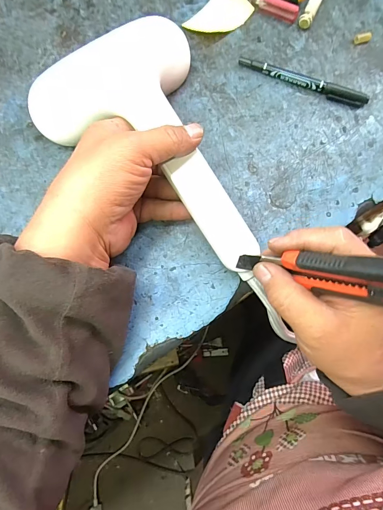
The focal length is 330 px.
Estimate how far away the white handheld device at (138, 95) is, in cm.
28.9
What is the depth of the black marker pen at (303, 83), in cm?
33.6
